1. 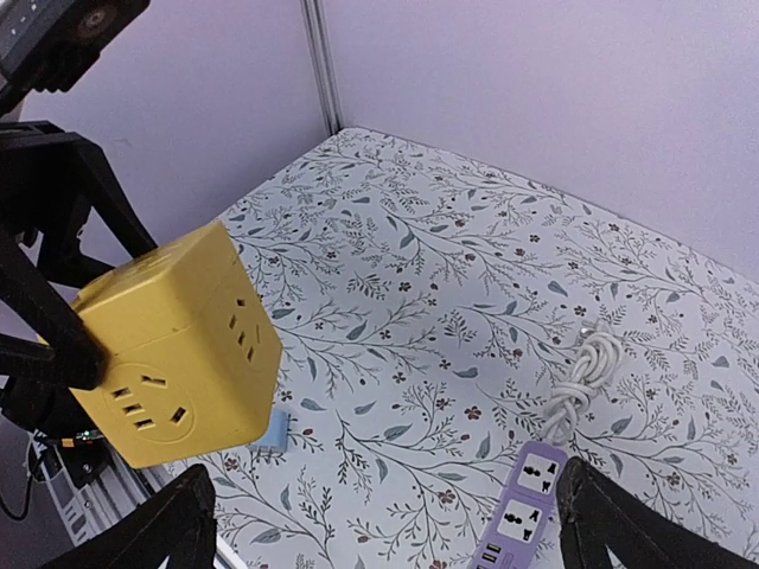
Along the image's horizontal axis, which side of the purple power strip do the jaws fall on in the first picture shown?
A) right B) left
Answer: B
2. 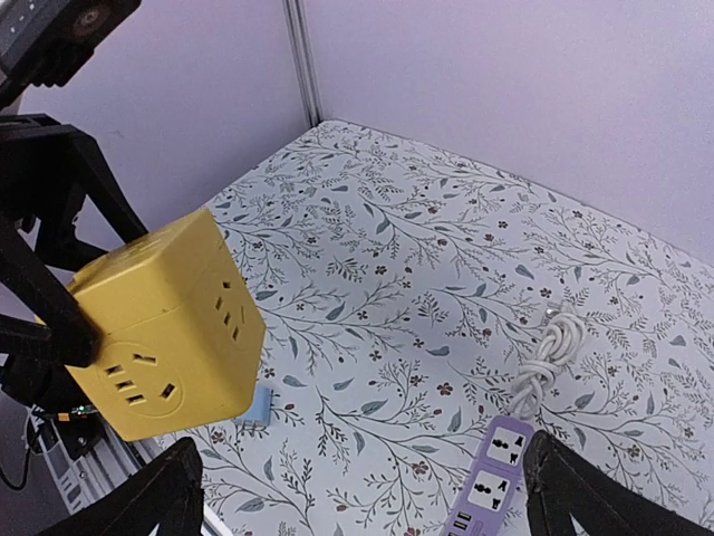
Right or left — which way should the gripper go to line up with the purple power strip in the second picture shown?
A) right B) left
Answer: A
